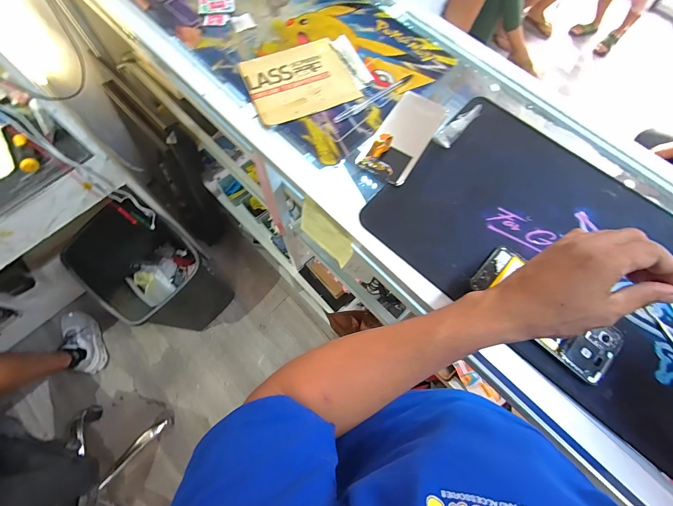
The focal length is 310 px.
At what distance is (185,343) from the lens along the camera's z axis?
1.346 m

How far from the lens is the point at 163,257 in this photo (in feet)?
4.313

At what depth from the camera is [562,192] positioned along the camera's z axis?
0.423 meters

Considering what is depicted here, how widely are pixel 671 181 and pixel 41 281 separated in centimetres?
191.9

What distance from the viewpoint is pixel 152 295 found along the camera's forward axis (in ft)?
4.208

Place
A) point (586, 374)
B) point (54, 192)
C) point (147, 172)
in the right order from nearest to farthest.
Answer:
point (586, 374) < point (54, 192) < point (147, 172)

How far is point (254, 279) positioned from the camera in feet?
4.703

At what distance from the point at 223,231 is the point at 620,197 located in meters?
1.397

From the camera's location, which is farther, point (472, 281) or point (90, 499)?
point (90, 499)

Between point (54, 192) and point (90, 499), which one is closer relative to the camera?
point (54, 192)

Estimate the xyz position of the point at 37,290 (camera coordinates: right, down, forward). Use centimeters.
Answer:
(-124.0, 15.5, 128.8)

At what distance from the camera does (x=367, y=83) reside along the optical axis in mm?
488

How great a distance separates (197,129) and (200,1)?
0.517 m

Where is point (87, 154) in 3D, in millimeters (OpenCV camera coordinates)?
(-617, -242, 771)

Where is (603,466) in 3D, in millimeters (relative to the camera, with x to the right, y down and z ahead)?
(271, 216, 322)

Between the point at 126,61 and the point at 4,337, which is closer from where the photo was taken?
the point at 126,61

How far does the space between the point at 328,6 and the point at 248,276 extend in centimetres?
110.4

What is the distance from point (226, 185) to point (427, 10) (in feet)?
2.897

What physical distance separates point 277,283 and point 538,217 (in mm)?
1186

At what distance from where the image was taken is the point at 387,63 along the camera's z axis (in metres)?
0.506

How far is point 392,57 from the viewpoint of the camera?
0.515 m

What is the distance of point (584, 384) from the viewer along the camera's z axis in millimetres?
343

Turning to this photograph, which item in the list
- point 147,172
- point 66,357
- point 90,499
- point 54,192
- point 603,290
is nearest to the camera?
point 603,290
